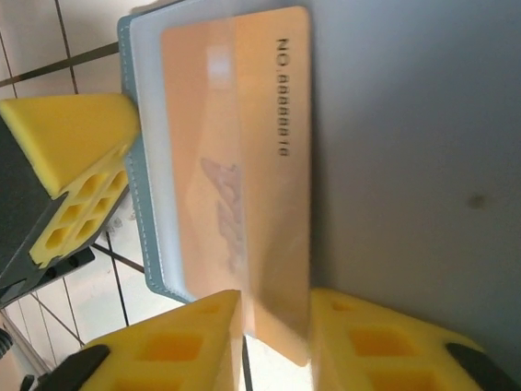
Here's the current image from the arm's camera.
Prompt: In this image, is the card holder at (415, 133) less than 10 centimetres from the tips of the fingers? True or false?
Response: true

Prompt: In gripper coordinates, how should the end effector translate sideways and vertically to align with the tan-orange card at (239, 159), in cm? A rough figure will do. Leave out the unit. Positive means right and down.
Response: [-1, -3]

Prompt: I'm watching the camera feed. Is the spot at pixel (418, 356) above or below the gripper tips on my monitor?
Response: below

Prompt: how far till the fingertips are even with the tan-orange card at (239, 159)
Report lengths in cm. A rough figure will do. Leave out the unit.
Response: 2

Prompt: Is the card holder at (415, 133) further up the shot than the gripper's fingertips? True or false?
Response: true

